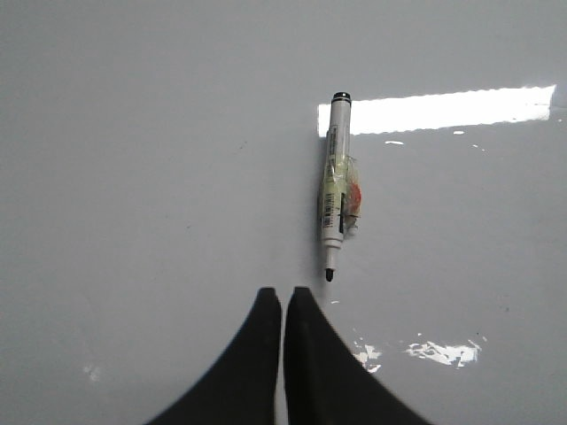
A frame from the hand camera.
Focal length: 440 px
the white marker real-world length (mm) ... 132
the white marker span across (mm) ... 16
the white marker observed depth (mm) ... 292
